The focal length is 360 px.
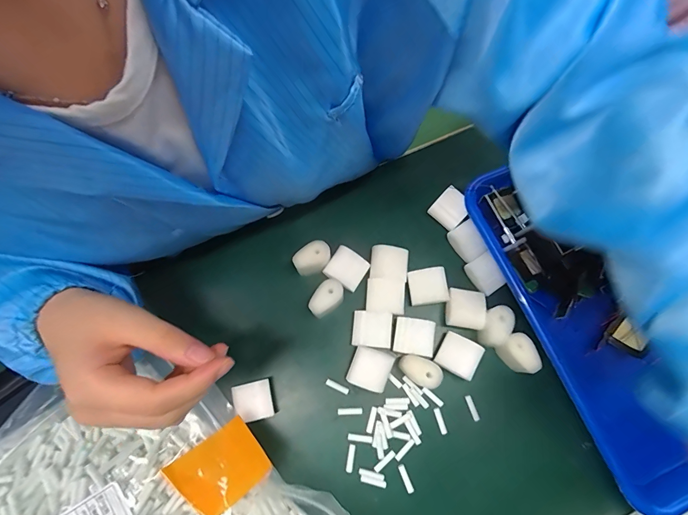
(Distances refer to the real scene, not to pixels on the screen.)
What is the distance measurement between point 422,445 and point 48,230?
0.33 metres

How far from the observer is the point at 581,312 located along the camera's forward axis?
1.153ft

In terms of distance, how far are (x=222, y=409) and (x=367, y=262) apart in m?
0.19

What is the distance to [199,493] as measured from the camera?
276 mm

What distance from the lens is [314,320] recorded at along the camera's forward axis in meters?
0.36

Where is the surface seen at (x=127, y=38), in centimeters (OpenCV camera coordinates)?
(-9.0, -9.1, 15.4)

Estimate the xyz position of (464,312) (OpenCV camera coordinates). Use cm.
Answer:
(11.6, 5.3, 34.6)

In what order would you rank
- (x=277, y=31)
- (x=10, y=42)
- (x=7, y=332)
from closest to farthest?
(x=10, y=42)
(x=277, y=31)
(x=7, y=332)

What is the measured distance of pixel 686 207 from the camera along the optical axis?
0.602 ft

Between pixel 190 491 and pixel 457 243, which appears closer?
pixel 190 491

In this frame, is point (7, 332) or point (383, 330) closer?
point (7, 332)

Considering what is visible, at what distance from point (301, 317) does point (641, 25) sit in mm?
314

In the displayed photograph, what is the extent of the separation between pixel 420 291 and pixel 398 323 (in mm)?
39

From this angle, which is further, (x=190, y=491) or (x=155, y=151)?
(x=190, y=491)

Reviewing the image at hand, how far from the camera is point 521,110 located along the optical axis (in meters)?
0.22

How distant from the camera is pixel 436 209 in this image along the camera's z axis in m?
0.38

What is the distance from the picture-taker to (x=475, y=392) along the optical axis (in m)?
0.33

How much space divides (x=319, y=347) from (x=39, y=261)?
227 millimetres

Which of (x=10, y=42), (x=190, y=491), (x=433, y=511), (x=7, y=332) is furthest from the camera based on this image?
(x=433, y=511)

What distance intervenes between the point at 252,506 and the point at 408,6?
374 mm

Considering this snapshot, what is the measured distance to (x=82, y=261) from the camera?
0.862 feet

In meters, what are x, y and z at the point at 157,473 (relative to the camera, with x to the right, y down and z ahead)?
(-0.146, 0.170, 0.281)

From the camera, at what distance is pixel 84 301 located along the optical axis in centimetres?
22.4
